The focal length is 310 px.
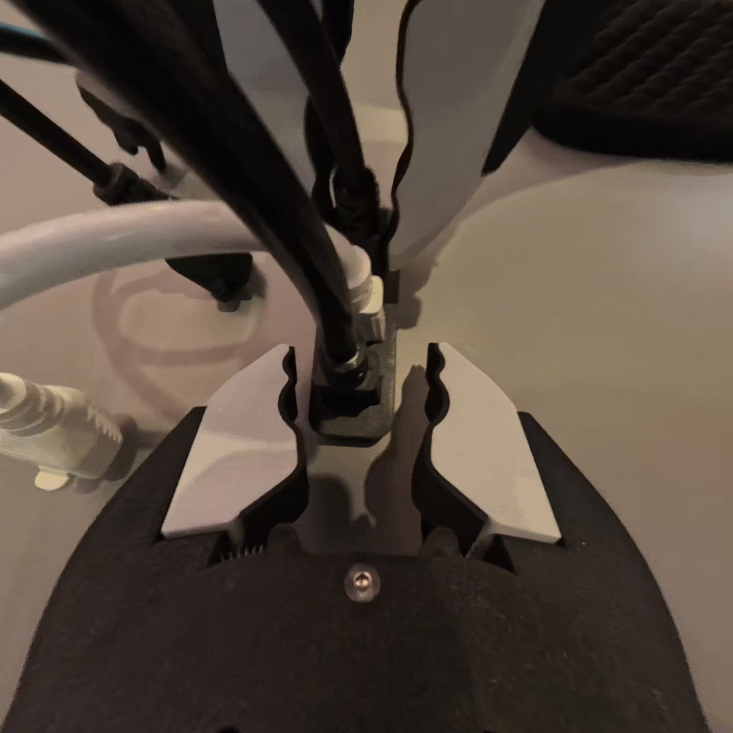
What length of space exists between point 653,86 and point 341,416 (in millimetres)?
275

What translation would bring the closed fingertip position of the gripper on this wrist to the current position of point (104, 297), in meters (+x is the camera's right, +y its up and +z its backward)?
(-0.145, 0.030, -0.027)

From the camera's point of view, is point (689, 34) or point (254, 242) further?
point (689, 34)

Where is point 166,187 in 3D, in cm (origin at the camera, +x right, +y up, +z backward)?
(-12.3, 11.0, -18.9)

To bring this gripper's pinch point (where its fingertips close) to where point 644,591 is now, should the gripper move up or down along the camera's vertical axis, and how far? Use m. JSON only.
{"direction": "down", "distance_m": 0.047}

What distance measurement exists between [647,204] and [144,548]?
0.288 meters

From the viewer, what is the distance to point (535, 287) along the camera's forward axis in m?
0.177

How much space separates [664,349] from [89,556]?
0.245 m

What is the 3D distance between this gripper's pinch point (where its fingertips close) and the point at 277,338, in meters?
0.054

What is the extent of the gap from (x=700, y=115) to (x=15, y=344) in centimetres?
41.3

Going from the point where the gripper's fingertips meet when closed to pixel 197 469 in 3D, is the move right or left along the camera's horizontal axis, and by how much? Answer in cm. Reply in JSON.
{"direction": "left", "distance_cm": 3.8}

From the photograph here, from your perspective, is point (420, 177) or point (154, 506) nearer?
point (154, 506)

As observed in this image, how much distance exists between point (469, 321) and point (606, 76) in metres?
0.183

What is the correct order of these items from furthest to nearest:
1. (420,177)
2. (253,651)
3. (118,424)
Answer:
(118,424) → (420,177) → (253,651)

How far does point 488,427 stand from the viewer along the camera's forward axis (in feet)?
0.279

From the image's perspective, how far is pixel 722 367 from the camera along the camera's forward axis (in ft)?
0.546

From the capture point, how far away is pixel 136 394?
15.9cm

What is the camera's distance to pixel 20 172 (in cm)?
19.0

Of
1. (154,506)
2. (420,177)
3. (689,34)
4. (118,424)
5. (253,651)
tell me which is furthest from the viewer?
(689,34)

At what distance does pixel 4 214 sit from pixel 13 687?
0.241 metres

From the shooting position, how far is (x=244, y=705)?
0.038 m

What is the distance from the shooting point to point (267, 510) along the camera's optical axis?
0.216 ft

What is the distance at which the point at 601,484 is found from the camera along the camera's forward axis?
0.152m

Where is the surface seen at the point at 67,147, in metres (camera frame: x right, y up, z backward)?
(-0.103, 0.076, -0.106)

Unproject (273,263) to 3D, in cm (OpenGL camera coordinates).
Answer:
(-5.4, 6.0, -17.8)

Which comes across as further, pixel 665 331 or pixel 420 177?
pixel 665 331

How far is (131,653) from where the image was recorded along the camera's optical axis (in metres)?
0.042
